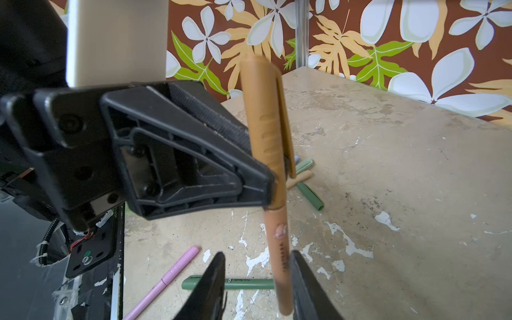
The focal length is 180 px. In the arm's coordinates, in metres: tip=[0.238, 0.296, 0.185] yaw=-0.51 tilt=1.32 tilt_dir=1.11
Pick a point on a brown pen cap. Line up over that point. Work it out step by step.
Brown pen cap: pixel (266, 111)
Spot straight below the gripper: below the picture
Error right in the picture ≈ 0.017 m
Error up in the picture ≈ 0.023 m
Picture right, in the arm's axes = (cos(yaw), sin(yaw)) = (cos(-0.51), sin(-0.51)) = (0.873, -0.488)
Picture up, in the arm's axes = (-sin(yaw), cos(yaw)) = (0.488, 0.873)
Move = error right × picture right + error up × picture up = 0.017 × (0.873, -0.488) + 0.023 × (0.488, 0.873) = (0.026, 0.012) m
Goal = tip + move = (0.238, 0.296) + (0.026, 0.012) = (0.264, 0.308) m
Length of the move = √(0.026² + 0.012²) = 0.029 m
Lined up before the move (within 0.02 m)? 0.029 ≥ 0.02, so no
